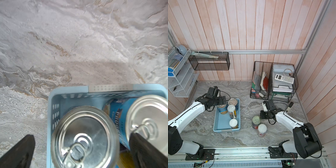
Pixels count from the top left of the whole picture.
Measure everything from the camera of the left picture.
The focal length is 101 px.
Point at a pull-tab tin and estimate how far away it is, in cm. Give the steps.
Pixel: (90, 123)
Opposite edges: (51, 137), (118, 137)
Size in pixels = 118 − 51 = 67 px
Actual size ≈ 8.4 cm
Distance = focal length × actual size ÷ size in pixels = 101 × 8.4 ÷ 67 = 12.7 cm
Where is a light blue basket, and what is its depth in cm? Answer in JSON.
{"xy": [68, 91], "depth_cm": 16.4}
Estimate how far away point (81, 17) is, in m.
0.280
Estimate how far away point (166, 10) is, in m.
0.312
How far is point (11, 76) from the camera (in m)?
0.237
